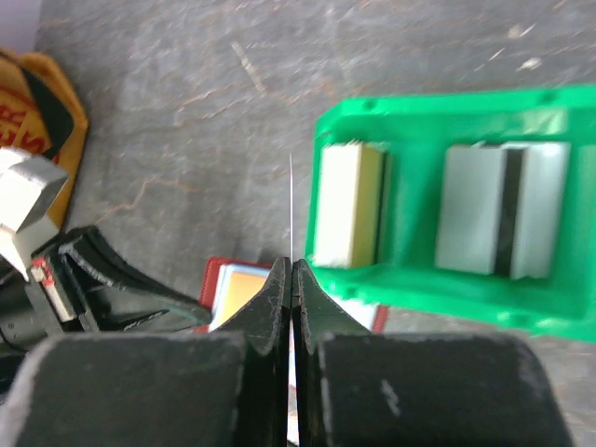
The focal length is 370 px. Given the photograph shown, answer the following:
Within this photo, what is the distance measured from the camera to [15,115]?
364mm

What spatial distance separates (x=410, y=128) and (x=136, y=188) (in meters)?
0.312

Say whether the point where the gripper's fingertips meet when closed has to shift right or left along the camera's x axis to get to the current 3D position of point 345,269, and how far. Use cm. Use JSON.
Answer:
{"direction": "right", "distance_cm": 3.5}

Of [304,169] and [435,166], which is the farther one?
[304,169]

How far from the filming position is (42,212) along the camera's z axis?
0.257 m

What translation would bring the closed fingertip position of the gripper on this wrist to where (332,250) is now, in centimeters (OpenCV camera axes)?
(2.7, 0.0, 10.0)

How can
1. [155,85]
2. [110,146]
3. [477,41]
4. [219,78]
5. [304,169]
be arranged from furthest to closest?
[110,146], [155,85], [219,78], [304,169], [477,41]

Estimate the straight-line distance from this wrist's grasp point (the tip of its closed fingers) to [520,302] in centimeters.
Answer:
13.5

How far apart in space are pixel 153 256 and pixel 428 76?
326 millimetres

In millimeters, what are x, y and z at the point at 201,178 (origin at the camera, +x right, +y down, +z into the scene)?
(-97, -47, 372)

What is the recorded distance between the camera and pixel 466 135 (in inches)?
9.43

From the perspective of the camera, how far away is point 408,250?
280 millimetres

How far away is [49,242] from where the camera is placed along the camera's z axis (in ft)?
0.853

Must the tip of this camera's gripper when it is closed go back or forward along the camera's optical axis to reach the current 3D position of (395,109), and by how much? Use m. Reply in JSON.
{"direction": "forward", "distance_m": 0.061}

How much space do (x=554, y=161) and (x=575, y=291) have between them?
8.2cm

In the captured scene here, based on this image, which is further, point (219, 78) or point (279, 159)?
point (219, 78)

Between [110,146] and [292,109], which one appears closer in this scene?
[292,109]

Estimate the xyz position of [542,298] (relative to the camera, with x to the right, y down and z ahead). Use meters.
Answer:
(0.143, 0.043, 0.210)

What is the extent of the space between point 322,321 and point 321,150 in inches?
7.49

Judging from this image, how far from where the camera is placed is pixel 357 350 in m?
0.034

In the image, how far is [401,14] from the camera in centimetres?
28.2

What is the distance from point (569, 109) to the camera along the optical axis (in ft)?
0.580

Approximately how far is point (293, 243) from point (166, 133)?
0.193 metres

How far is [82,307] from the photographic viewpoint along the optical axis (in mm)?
257

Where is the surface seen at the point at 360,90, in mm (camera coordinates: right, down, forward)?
(53, -109, 297)

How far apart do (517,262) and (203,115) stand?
307 millimetres

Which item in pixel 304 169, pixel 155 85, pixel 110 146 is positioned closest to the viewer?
pixel 304 169
